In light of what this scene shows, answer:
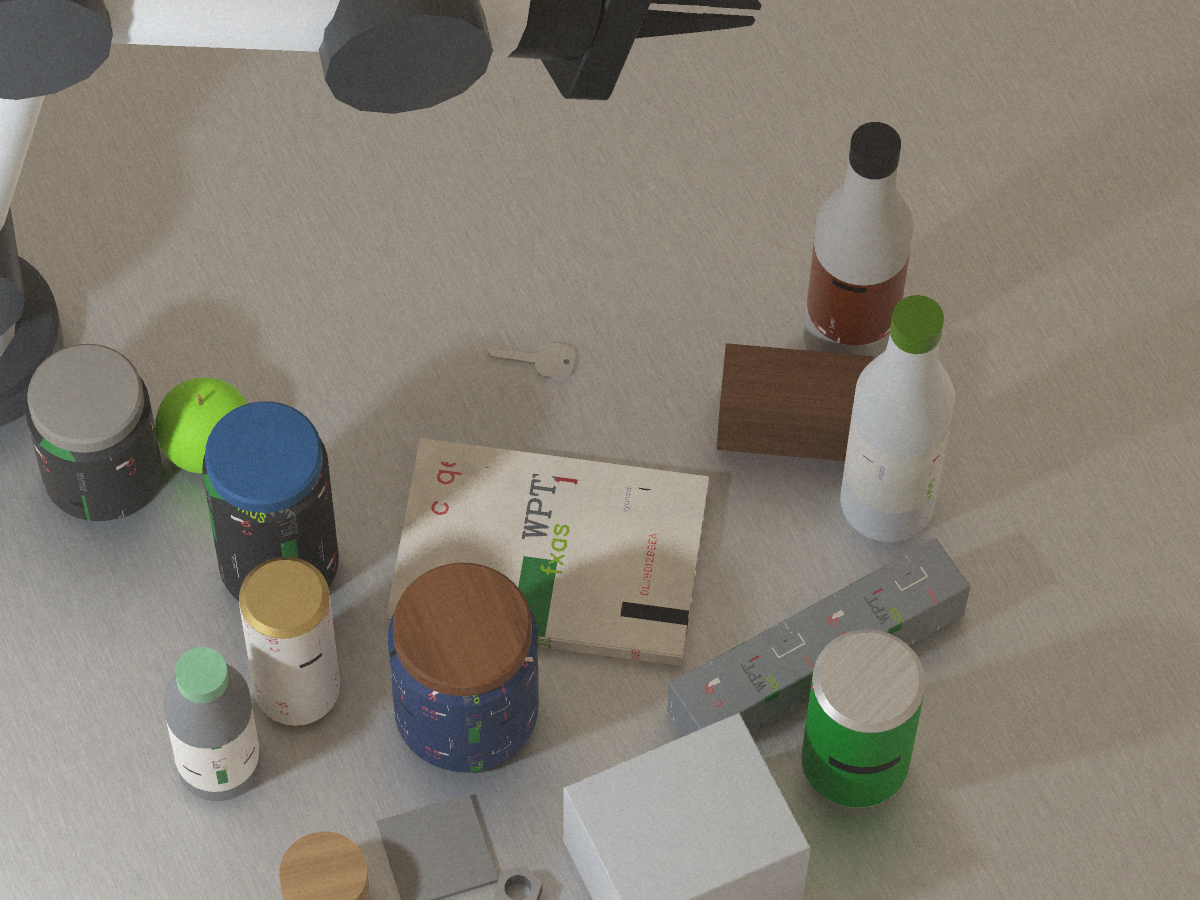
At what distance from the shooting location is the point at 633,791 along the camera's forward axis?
2.248 metres

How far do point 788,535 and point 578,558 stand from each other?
0.135 metres

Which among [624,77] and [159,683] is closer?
[159,683]

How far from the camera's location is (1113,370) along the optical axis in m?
2.479

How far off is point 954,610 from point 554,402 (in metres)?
0.293

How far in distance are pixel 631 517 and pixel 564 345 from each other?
13.7cm

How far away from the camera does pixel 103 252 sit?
2.513 m

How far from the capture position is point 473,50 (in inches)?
85.67

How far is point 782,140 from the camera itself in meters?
2.559

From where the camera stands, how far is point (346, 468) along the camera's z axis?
8.006 ft

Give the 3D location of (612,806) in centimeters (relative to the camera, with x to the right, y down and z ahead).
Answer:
(0.7, 20.8, 224.3)

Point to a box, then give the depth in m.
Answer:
(687, 824), 2.239 m

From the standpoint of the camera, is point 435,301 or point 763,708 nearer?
point 763,708

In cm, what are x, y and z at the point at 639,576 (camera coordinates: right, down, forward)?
(2.5, 7.9, 239.1)

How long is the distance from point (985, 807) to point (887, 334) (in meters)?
0.315

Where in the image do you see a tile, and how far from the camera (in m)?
(437,850), 2.314 m

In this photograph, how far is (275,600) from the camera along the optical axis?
224.7 cm

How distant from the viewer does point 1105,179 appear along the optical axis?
254.7cm
